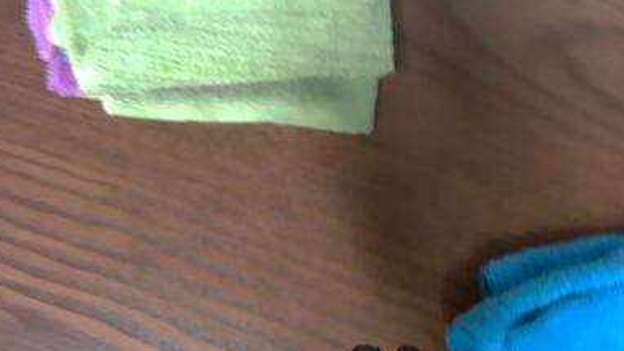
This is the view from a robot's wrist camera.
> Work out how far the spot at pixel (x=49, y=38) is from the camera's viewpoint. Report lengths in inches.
Around 10.3 inches.
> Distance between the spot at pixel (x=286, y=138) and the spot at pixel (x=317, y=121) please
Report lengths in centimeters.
2.3 centimeters or so.
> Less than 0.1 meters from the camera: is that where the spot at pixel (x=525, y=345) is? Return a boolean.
False
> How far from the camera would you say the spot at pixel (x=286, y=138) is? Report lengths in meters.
The camera is 0.297 meters from the spot at pixel (x=286, y=138).
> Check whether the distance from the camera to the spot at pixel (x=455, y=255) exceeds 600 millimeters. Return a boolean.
False
